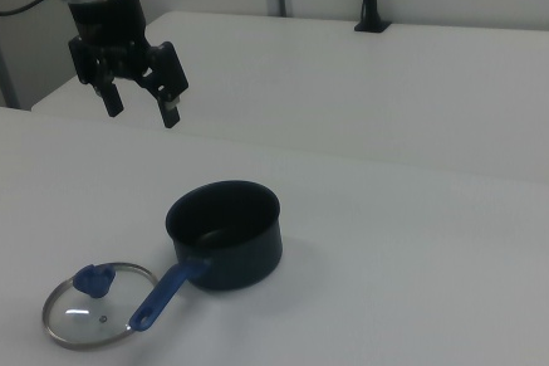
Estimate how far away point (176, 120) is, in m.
0.89
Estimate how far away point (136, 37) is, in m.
0.83
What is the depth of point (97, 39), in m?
0.82
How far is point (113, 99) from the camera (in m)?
0.94
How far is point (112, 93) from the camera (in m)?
0.93
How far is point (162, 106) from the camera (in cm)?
87.3
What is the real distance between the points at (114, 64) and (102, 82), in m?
0.04
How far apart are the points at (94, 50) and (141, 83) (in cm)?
7.2
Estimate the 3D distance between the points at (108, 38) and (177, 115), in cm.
12.2
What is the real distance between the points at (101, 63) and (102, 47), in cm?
4.7
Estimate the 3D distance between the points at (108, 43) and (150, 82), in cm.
6.4
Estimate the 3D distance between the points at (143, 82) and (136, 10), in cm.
7.9
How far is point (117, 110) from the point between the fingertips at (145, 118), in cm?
4.4
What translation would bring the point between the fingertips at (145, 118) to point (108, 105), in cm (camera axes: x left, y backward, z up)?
4.5, -0.7, 1.7
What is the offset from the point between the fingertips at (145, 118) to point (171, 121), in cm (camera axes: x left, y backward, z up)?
-3.6, 3.7, -0.6
